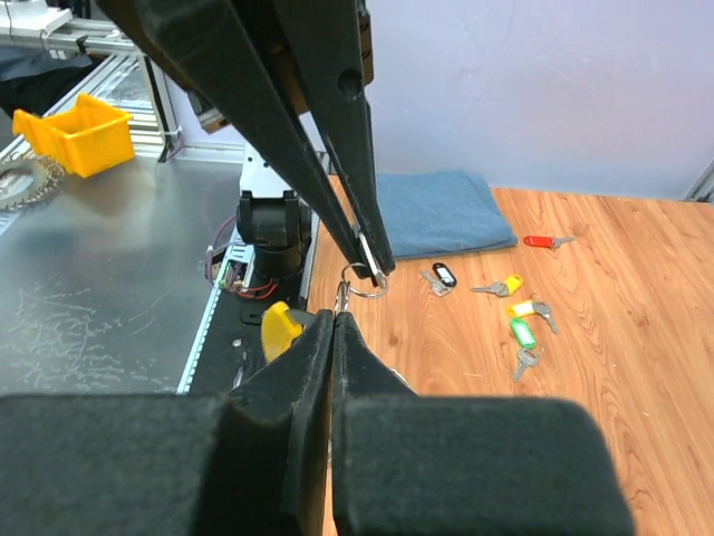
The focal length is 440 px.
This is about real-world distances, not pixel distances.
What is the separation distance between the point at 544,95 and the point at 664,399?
496mm

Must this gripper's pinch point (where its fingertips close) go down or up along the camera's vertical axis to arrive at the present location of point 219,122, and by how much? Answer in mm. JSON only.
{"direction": "up", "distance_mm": 80}

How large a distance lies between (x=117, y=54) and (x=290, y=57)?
1.221 meters

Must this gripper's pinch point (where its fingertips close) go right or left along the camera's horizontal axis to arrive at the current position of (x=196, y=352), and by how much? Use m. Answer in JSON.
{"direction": "left", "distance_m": 0.183}

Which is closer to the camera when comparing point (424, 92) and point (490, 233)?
point (490, 233)

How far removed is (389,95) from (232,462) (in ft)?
2.538

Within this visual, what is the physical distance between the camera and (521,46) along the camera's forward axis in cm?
67.4

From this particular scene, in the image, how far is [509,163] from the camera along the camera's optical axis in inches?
32.37

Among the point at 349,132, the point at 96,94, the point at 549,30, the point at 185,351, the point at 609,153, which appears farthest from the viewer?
the point at 96,94

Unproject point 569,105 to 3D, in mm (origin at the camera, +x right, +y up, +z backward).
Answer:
(369, 273, -736)

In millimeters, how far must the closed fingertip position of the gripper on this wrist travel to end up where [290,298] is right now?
441

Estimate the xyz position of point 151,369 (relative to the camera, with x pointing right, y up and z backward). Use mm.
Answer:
(-237, -121, -504)

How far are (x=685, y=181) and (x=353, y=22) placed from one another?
37.81 inches

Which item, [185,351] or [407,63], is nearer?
[185,351]

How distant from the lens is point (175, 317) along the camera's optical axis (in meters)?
0.557

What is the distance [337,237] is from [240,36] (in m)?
0.078

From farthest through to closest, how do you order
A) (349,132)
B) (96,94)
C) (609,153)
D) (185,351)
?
(96,94) → (609,153) → (185,351) → (349,132)

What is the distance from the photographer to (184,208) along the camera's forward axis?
2.311 ft

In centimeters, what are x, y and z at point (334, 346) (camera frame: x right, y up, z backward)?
(-0.5, -2.1, -11.2)

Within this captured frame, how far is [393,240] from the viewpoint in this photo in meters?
0.654

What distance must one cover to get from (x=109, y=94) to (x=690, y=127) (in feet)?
3.772

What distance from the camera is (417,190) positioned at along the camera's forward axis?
750 mm

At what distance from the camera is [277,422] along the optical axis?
42mm

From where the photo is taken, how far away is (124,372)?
0.500m

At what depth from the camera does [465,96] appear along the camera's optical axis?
735 millimetres

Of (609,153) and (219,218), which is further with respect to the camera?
(609,153)

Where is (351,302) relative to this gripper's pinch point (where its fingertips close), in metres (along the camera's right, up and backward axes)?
(0.004, -0.030, -0.444)
